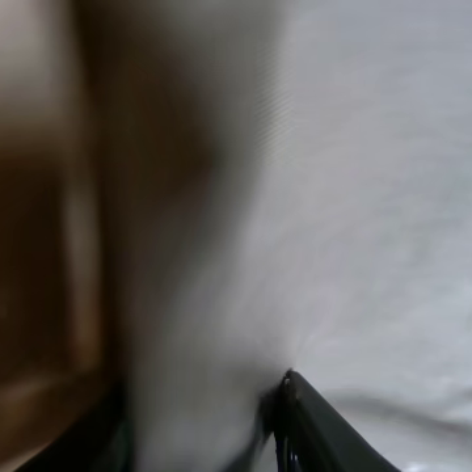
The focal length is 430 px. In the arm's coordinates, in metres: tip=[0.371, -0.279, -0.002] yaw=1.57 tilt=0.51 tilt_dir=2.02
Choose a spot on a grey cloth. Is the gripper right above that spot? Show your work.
Grey cloth: pixel (409, 197)
Going straight down, the gripper lands at: (192, 367)
Offset right in the image ~ 0.068 m
Offset up in the image ~ 0.038 m
Image right, in the arm's axes = (cos(yaw), sin(yaw)) = (cos(1.57), sin(1.57)) = (0.001, 1.000)
Image up, in the arm's axes = (-sin(yaw), cos(yaw)) = (-1.000, 0.001)
Move = offset right * image right + offset up * image up = 0.068 * (0.001, 1.000) + 0.038 * (-1.000, 0.001) = (-0.038, 0.068) m
New position = tip + move = (0.371, -0.279) + (-0.038, 0.068) = (0.333, -0.211) m
Length of the move = sqrt((-0.038)**2 + 0.068**2) = 0.078 m
Lined up (within 0.02 m)? 0.078 >= 0.02, so no
